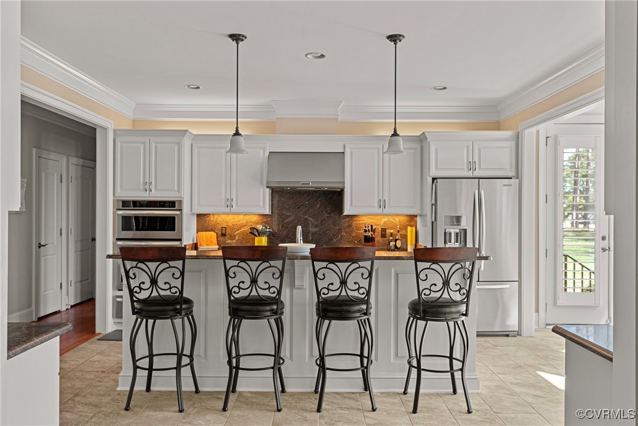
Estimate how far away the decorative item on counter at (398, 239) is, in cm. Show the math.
Edge pixels: (397, 225), (399, 250)
True span ≈ 30.8 cm
Span in the image = sqrt((399 - 397)^2 + (250 - 225)^2) = 25 px
Focal length ≈ 510 px
Depth = focal length * true span / span in the image = 510 * 30.8 / 25 = 628.3 cm
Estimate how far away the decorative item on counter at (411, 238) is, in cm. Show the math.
Edge pixels: (411, 226), (411, 251)
True span ≈ 30.6 cm
Span in the image = 251 - 226 = 25 px
Depth = focal length * true span / span in the image = 510 * 30.6 / 25 = 624.2 cm
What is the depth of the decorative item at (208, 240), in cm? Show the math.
Edge pixels: (196, 240), (217, 240)
True span ≈ 25.7 cm
Span in the image = 217 - 196 = 21 px
Depth = focal length * true span / span in the image = 510 * 25.7 / 21 = 624.1 cm
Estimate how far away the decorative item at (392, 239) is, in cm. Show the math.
Edge pixels: (392, 230), (392, 251)
True span ≈ 26.1 cm
Span in the image = 251 - 230 = 21 px
Depth = focal length * true span / span in the image = 510 * 26.1 / 21 = 633.9 cm
